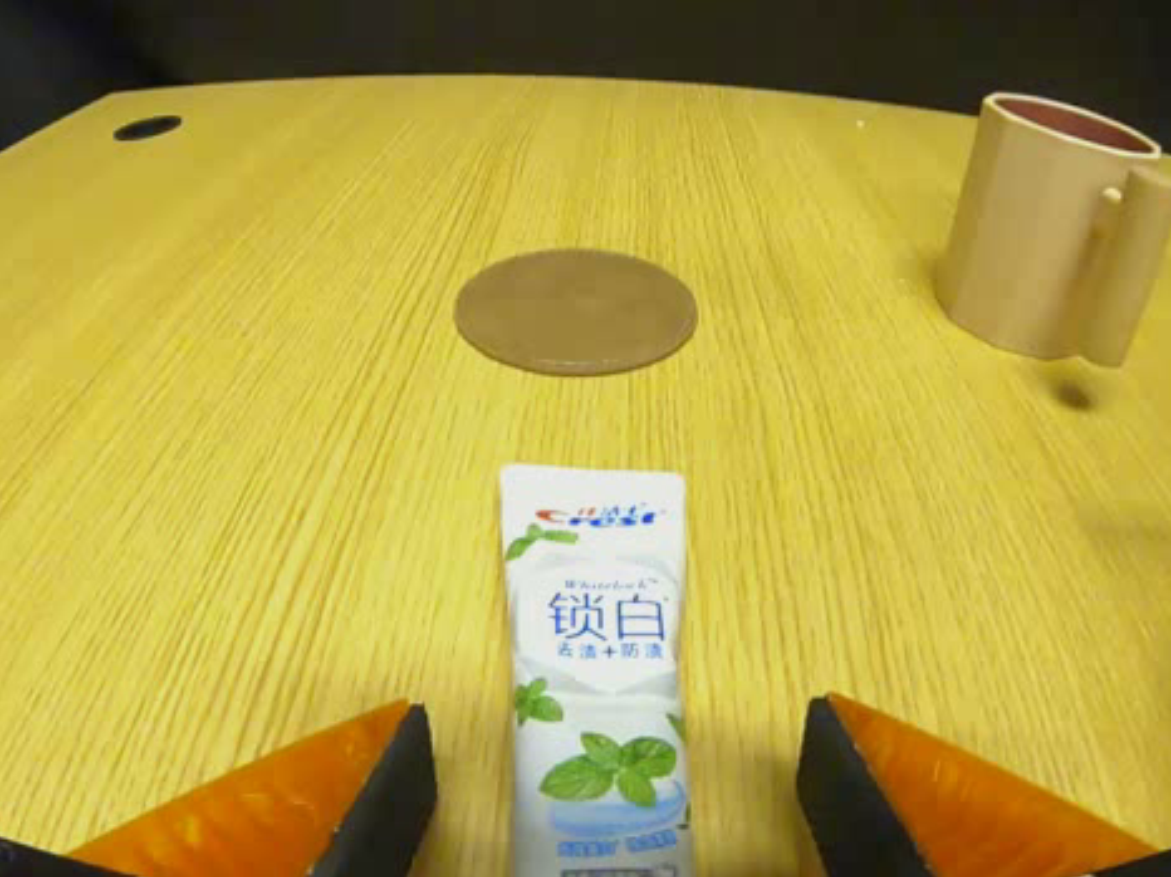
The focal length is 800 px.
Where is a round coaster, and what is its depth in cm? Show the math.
Position in the image: (574, 307)
Opposite edges: (456, 312), (697, 312)
Size in pixels = 697 - 456 = 241 px
Physical size: about 9.0 cm
Depth = focal length * physical size / size in pixels = 800 * 9.0 / 241 = 29.9 cm
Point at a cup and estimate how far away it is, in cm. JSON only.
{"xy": [1066, 194], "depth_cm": 24.3}
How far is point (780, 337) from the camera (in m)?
0.292
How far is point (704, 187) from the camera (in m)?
0.409
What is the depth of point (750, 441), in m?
0.241
